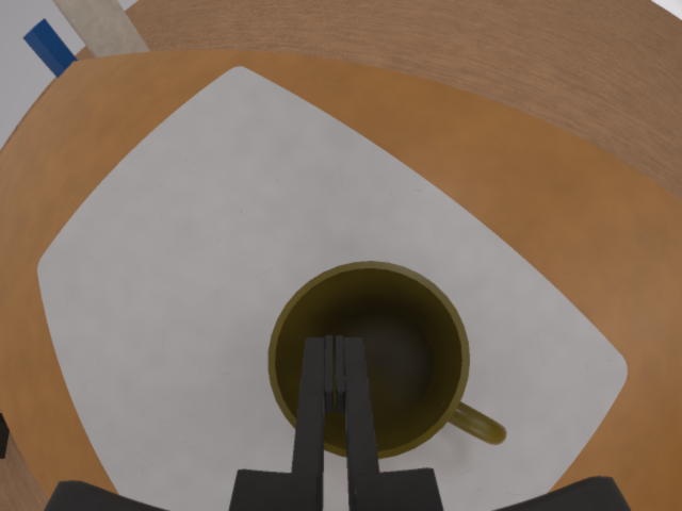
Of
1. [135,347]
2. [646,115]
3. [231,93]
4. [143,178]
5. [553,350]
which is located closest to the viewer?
[553,350]

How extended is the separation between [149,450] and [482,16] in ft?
6.714

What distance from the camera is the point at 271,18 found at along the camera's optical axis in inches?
59.57

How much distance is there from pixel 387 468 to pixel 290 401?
0.098 m

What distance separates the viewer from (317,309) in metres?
0.147

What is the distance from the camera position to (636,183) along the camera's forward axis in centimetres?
19.9

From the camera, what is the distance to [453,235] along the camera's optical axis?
0.685 ft

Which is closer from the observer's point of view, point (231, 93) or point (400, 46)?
point (231, 93)

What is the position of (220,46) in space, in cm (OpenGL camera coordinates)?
(-70.1, 121.3, -147.5)

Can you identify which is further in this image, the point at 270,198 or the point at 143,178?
the point at 143,178

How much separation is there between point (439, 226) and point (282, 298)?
0.388ft

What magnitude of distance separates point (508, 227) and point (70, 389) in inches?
15.97

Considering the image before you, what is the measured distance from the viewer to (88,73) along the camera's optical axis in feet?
1.508

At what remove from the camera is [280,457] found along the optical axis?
0.172 metres

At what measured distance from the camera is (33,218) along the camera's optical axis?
1.016ft

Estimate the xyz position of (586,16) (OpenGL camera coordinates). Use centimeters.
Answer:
(167.7, 163.3, -126.0)

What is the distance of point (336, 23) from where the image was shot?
4.497 ft
